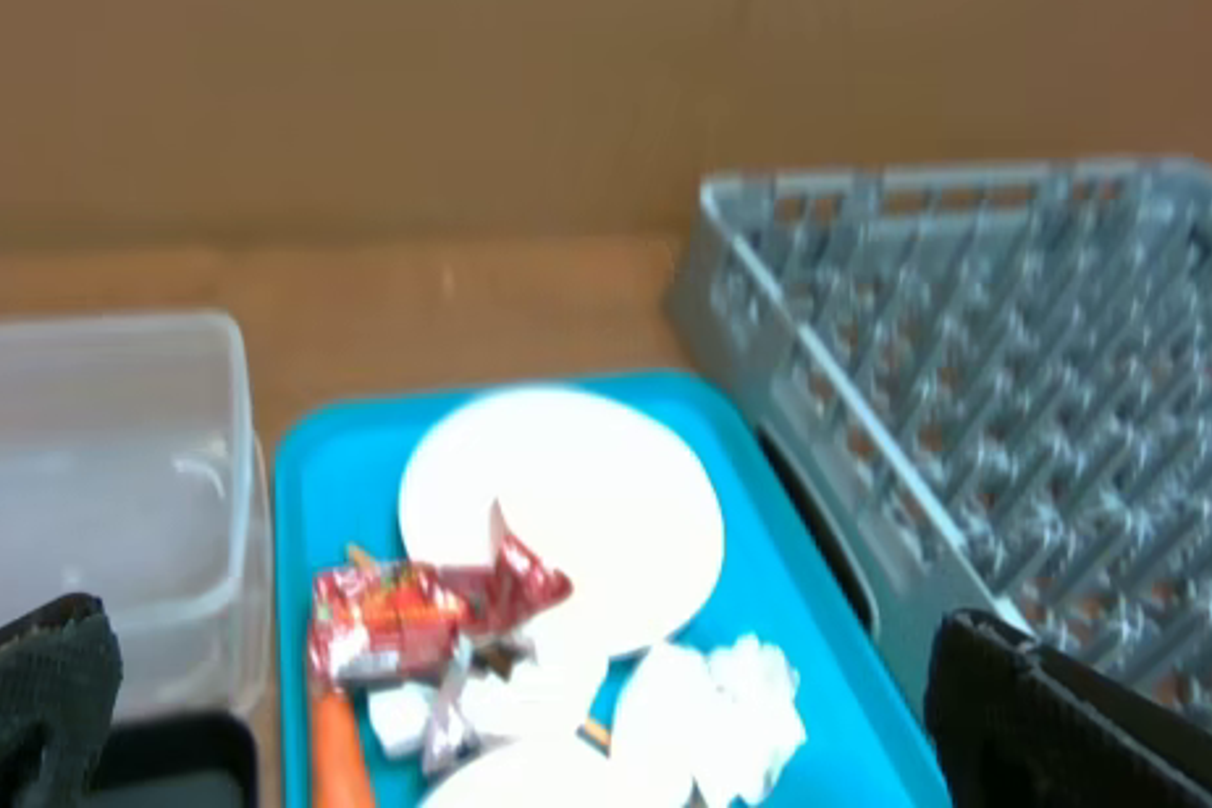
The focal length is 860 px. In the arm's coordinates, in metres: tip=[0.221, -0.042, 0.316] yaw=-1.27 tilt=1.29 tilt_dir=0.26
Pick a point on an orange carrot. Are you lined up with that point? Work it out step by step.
Orange carrot: at (339, 754)
Where the gripper would land, going straight down: below the picture
Offset right in the picture ~ -0.042 m
Offset up in the picture ~ 0.104 m
Picture right, in the arm's axes = (cos(yaw), sin(yaw)) = (cos(-1.27), sin(-1.27)) = (0.296, -0.955)
Picture up, in the arm's axes = (-sin(yaw), cos(yaw)) = (0.955, 0.296)
Move = offset right * picture right + offset up * picture up = -0.042 * (0.296, -0.955) + 0.104 * (0.955, 0.296) = (0.087, 0.071) m
Goal = tip + move = (0.221, -0.042) + (0.087, 0.071) = (0.308, 0.029) m
Distance to move = sqrt(0.087**2 + 0.071**2) = 0.112 m
Lined up (within 0.02 m)? 0.112 >= 0.02, so no
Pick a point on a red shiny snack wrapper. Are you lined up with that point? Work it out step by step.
Red shiny snack wrapper: at (397, 609)
Where the gripper would land, going straight down: below the picture
Offset right in the picture ~ -0.024 m
Offset up in the picture ~ 0.175 m
Picture right, in the arm's axes = (cos(yaw), sin(yaw)) = (cos(-1.27), sin(-1.27)) = (0.296, -0.955)
Picture up, in the arm's axes = (-sin(yaw), cos(yaw)) = (0.955, 0.296)
Move = offset right * picture right + offset up * picture up = -0.024 * (0.296, -0.955) + 0.175 * (0.955, 0.296) = (0.160, 0.075) m
Goal = tip + move = (0.221, -0.042) + (0.160, 0.075) = (0.381, 0.033) m
Distance to move = sqrt(0.160**2 + 0.075**2) = 0.177 m
Lined up (within 0.02 m)? 0.177 >= 0.02, so no
